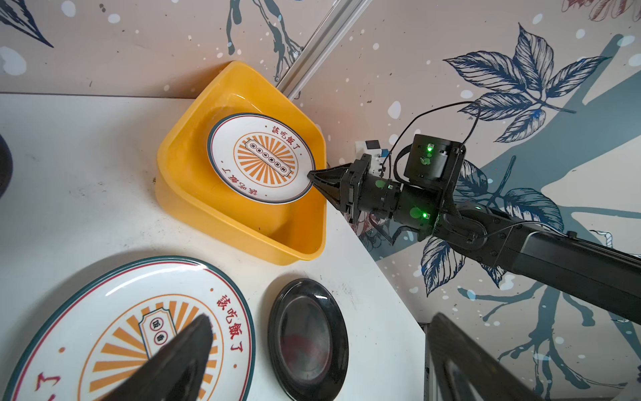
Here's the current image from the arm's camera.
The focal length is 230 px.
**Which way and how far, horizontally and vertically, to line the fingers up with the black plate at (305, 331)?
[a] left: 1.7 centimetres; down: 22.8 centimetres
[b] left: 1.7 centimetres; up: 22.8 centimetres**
[a]

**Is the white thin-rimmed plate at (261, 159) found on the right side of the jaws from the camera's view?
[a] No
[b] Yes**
[a]

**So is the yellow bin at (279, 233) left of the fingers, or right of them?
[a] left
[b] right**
[a]

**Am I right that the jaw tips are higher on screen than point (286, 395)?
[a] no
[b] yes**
[b]

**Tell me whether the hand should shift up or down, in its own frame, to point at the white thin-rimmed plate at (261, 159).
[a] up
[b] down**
[b]

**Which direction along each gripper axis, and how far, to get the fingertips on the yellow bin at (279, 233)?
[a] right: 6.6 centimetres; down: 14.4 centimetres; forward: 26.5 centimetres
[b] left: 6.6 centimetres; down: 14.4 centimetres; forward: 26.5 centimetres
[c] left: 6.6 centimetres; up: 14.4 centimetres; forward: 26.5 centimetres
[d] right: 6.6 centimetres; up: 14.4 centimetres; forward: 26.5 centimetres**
[b]

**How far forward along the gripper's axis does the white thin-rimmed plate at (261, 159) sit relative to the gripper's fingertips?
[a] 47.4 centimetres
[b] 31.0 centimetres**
[b]

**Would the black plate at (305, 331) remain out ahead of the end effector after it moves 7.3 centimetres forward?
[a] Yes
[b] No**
[a]

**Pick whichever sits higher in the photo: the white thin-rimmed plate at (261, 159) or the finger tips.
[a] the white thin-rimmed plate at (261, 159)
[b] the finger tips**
[a]

